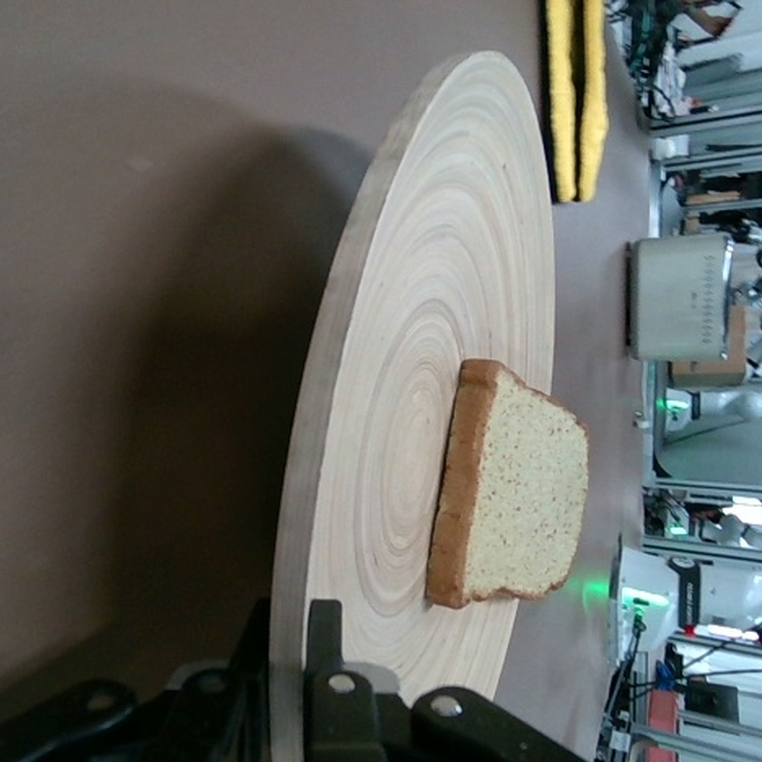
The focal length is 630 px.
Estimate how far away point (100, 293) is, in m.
0.155
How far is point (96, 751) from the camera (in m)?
0.104
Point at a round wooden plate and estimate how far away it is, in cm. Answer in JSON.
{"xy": [443, 267], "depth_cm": 24.1}
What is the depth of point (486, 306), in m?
0.286
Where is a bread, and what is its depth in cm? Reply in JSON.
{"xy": [515, 481], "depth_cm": 30.3}
